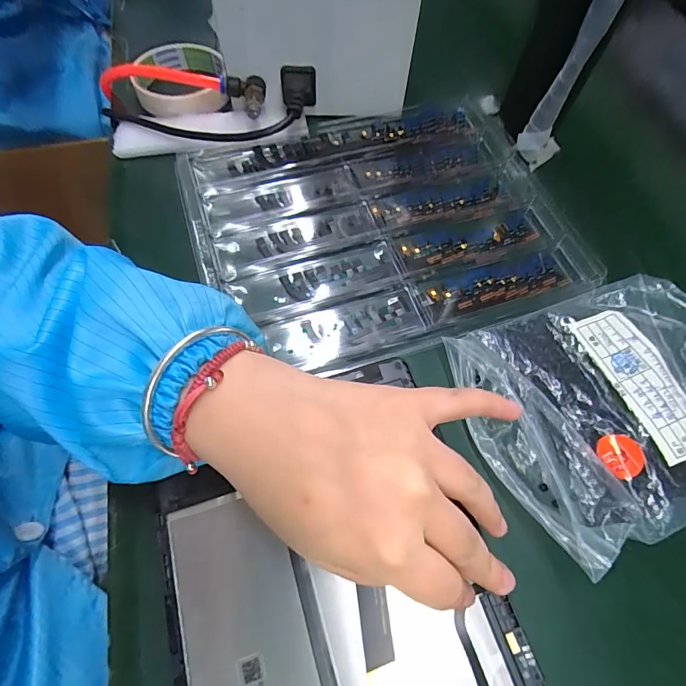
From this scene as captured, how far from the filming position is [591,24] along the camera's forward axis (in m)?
0.280

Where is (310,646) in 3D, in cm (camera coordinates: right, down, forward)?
(-1.4, 13.3, 18.0)

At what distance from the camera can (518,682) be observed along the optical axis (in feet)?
0.580

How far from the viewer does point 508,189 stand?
0.344 meters

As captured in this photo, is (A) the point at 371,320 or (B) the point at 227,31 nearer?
(A) the point at 371,320

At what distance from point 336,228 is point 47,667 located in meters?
0.388

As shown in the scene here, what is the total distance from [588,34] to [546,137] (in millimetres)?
72

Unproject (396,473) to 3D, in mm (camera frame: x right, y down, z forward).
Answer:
(20, 48, 150)

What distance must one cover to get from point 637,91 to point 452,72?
1.051ft

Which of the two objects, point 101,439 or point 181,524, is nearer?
point 101,439

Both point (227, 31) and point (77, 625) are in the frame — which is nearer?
point (77, 625)

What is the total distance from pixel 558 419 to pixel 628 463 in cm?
5.5

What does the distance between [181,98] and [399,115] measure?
0.197m

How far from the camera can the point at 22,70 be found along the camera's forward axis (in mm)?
589

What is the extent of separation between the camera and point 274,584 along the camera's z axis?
0.192 m

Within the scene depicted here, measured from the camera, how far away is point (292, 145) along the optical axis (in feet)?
1.169

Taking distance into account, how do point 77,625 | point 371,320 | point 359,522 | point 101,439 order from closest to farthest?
point 359,522
point 101,439
point 371,320
point 77,625

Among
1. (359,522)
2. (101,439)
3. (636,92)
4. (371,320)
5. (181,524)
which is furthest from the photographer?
(636,92)

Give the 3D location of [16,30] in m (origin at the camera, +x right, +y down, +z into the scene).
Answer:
(-0.477, -0.456, 0.602)

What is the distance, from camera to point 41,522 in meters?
0.352

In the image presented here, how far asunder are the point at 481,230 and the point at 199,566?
291mm

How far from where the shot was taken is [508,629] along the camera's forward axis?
186 millimetres

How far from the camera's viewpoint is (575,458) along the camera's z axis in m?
0.220
